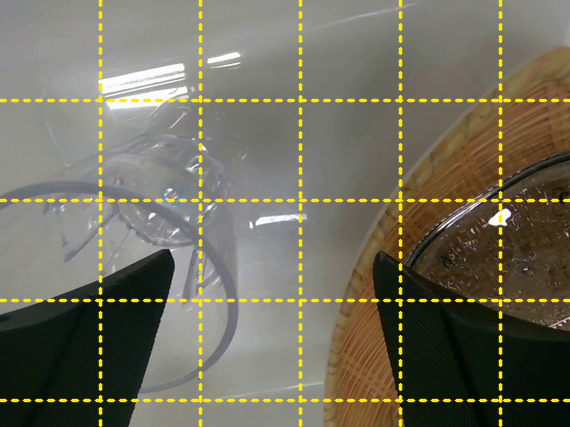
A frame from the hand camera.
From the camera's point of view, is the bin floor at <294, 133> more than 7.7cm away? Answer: Yep.
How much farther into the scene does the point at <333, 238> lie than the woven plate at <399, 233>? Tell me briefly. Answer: 3.1cm.
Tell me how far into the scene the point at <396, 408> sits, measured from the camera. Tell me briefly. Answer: About 21.5cm.
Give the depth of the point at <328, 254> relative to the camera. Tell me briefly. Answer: About 21.4cm.
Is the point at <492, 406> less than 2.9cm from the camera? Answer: Nope.
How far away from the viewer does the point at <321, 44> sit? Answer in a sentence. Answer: The depth is 16.0cm.
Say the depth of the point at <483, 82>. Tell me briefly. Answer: Maybe 17.1cm.
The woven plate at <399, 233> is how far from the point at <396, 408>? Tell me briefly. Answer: About 11.7cm.
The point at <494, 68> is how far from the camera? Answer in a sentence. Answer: I'd estimate 16.8cm.
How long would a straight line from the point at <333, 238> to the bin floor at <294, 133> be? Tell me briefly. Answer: approx 6.8cm
